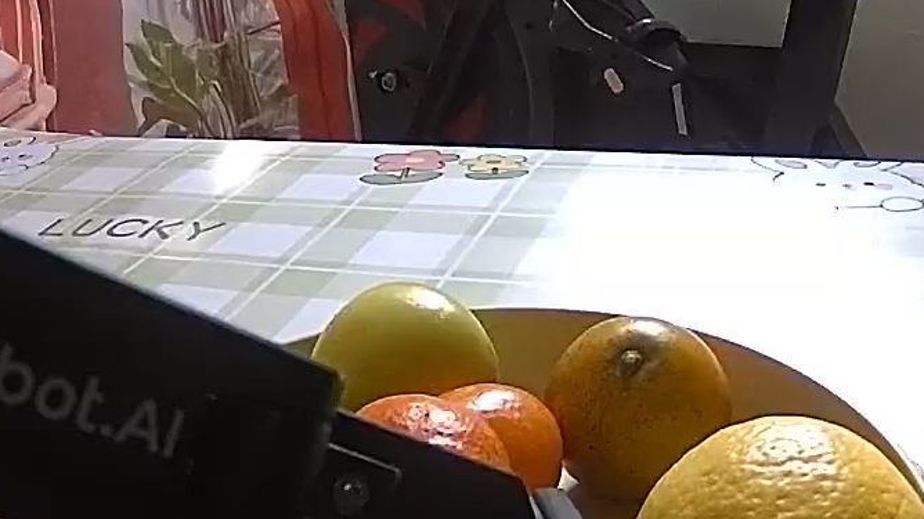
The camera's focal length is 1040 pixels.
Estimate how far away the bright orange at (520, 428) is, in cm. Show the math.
Physical span ≈ 2.5 cm
Opposite edges: (478, 384), (561, 471)
Span in pixels = √((561 - 478)² + (471 - 384)²) = 120 px
Depth = focal length · physical span / span in pixels = 1040 · 2.5 / 120 = 21.7 cm
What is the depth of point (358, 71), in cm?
140.1
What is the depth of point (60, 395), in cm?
6.5
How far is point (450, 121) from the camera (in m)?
1.326
